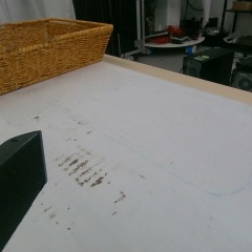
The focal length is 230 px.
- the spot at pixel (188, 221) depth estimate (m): 0.194
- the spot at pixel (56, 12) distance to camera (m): 1.745
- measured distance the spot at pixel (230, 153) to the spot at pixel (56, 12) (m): 1.856
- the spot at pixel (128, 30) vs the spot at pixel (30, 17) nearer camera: spot at pixel (30, 17)
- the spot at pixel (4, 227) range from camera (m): 0.067
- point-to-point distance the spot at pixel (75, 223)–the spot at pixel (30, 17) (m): 1.905
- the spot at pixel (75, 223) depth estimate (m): 0.201
